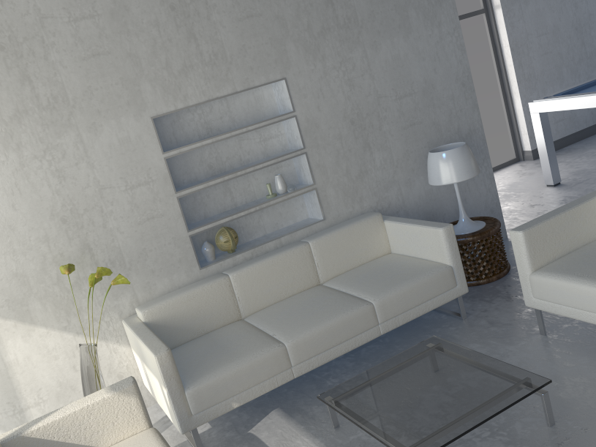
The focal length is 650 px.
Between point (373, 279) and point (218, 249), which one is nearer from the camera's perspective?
point (373, 279)

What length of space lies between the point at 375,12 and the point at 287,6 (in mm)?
670

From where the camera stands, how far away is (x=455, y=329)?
3.87 metres

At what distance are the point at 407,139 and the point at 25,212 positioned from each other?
2.61 meters

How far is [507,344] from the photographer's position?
139 inches

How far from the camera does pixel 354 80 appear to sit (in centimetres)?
443

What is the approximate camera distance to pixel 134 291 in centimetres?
388

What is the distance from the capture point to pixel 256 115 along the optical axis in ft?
14.3

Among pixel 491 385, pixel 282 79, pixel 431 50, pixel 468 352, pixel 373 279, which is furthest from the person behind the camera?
pixel 431 50

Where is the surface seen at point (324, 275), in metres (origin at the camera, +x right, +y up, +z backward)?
(0.17, -0.33, -4.18)

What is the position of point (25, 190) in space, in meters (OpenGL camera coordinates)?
(-1.51, 0.18, -3.55)

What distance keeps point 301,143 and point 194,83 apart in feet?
2.68

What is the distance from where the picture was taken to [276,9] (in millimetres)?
4128

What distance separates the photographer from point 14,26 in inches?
136

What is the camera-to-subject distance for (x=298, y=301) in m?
3.92

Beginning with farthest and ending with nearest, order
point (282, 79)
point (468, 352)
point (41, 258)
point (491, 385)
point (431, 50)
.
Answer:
1. point (431, 50)
2. point (282, 79)
3. point (41, 258)
4. point (468, 352)
5. point (491, 385)

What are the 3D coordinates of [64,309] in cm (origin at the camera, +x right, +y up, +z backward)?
(-134, -49, -370)

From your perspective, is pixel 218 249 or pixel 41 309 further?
pixel 218 249

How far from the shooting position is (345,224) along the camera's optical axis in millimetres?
4247

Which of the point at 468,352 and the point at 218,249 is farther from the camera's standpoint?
the point at 218,249

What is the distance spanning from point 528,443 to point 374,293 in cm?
124

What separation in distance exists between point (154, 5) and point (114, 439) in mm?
2426

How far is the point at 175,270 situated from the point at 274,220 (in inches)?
33.0
